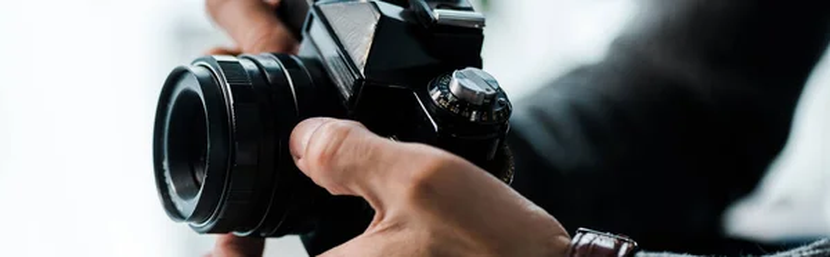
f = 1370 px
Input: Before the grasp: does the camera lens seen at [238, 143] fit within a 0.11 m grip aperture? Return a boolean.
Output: True
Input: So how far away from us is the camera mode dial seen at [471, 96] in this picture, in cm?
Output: About 43.4 cm.
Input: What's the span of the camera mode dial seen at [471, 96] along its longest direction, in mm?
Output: About 27 mm.
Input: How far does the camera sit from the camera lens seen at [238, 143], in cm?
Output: About 45.3 cm.
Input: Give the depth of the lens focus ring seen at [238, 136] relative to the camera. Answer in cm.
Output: About 45.3 cm.
